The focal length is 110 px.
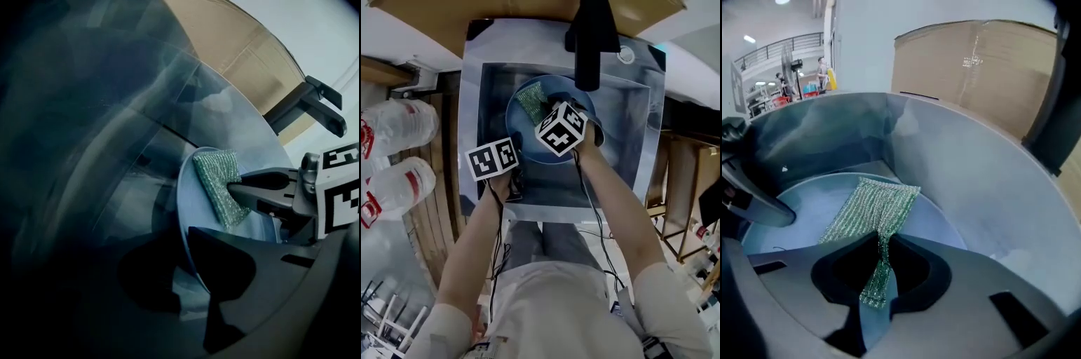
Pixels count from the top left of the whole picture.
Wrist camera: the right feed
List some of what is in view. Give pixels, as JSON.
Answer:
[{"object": "scrubber", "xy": [871, 207]}]

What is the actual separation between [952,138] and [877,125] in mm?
133

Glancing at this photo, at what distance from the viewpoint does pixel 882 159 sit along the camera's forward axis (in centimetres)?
22.8

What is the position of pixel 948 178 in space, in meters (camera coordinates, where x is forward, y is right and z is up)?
(0.105, 0.048, 0.000)

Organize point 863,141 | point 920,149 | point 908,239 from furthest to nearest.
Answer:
1. point 863,141
2. point 920,149
3. point 908,239

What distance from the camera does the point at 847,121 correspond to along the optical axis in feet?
0.445

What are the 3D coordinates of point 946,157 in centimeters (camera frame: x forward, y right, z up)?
(9.9, 4.4, 2.1)

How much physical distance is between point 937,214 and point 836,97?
200 millimetres

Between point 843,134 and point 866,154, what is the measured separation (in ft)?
0.199

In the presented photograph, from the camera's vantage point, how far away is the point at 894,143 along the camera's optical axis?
0.169m

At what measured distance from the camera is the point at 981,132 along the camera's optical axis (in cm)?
6.6

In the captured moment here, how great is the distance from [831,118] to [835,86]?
72.76 inches

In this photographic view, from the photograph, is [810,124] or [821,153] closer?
[810,124]

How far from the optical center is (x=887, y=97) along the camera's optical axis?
139 millimetres

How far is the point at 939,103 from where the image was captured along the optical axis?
99 millimetres

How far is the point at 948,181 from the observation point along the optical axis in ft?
0.349

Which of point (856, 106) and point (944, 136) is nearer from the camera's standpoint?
point (944, 136)

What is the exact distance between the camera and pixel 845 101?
0.375ft
